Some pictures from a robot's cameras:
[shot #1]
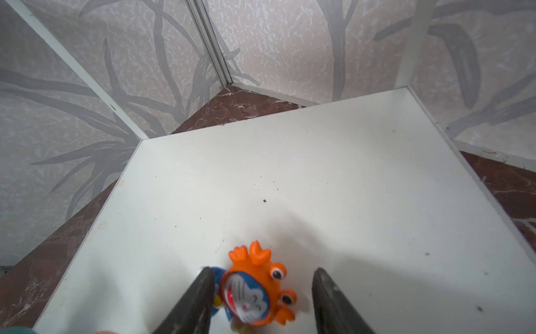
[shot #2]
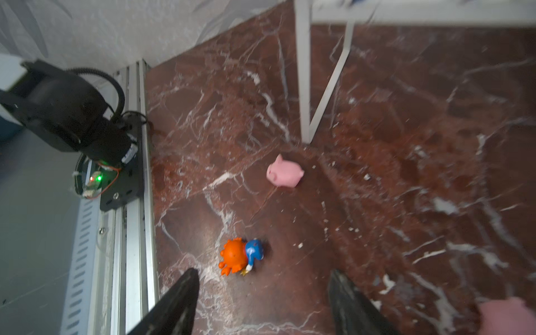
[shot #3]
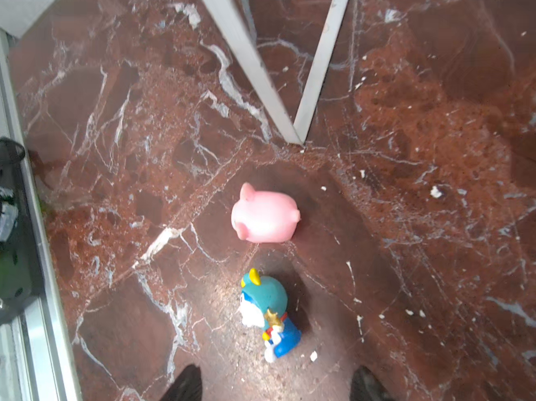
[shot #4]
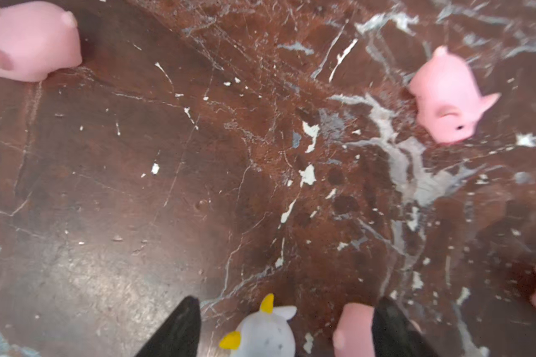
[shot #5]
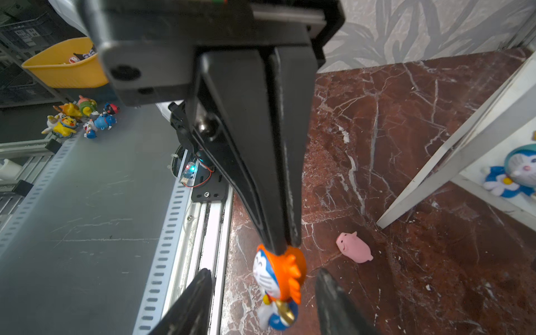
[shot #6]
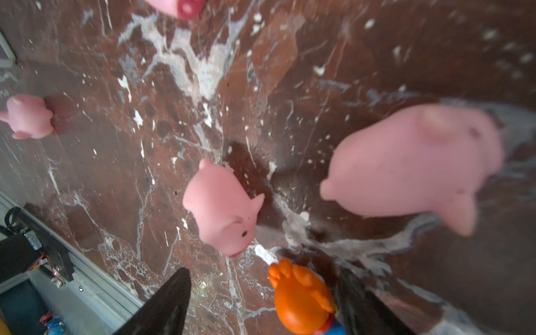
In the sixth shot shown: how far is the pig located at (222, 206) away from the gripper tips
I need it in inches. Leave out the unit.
1.5
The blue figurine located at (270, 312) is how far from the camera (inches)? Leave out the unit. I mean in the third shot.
5.9
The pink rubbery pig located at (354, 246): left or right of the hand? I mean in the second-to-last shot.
right
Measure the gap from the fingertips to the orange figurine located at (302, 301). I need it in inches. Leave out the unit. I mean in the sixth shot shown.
0.9
